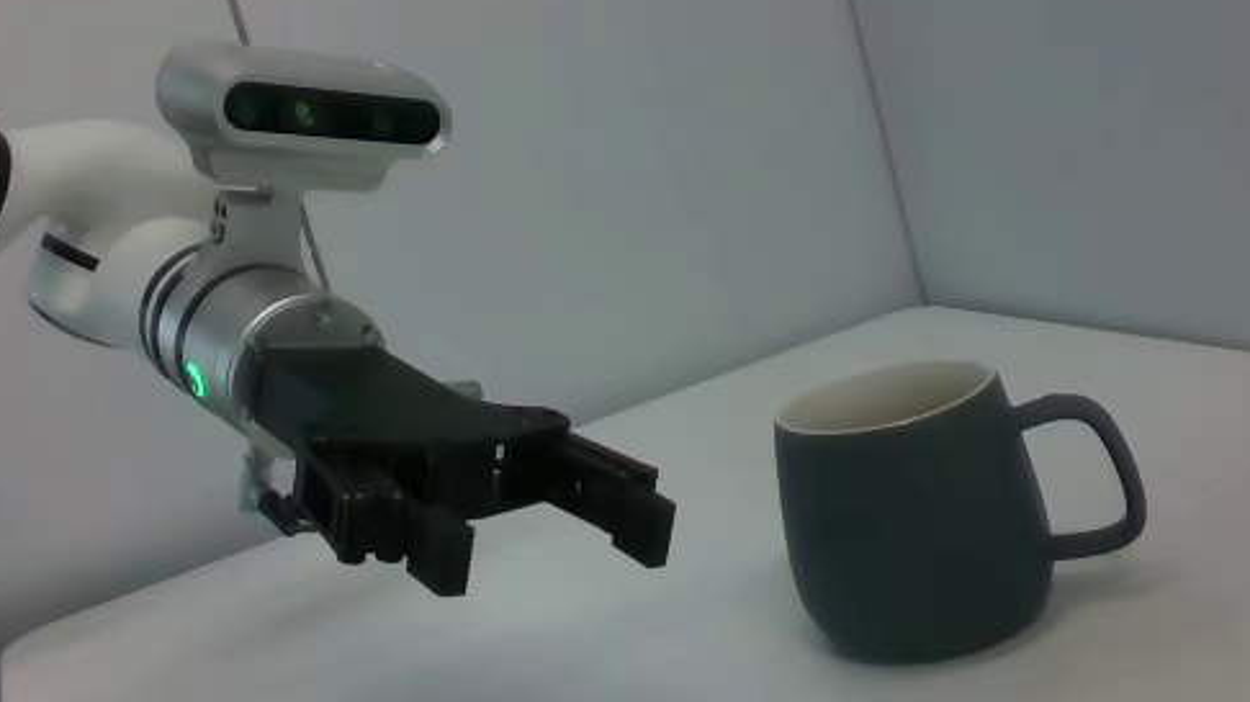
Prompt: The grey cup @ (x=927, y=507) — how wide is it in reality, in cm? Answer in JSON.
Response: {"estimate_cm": 13.3}

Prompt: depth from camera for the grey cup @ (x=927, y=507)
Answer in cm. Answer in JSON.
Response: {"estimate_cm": 52.4}

